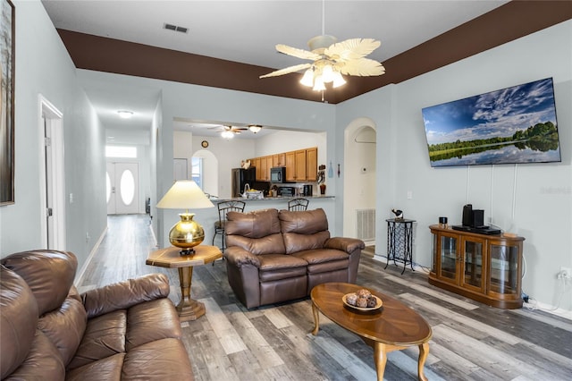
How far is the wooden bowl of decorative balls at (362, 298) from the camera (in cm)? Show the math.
Edge pixels: (342, 301), (382, 301)
Real size ≈ 29.6 cm
Apparent size = 382 − 342 = 40 px
Focal length ≈ 300 px
Depth = focal length × real size / apparent size = 300 × 29.6 / 40 = 222.0 cm
